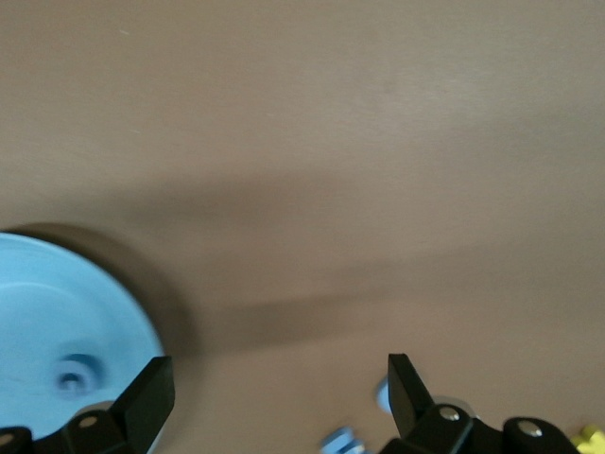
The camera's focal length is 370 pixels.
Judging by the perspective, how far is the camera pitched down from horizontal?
79°
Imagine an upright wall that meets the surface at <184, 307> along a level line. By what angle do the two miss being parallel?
90°
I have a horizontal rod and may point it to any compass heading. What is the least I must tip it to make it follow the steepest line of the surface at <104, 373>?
1°
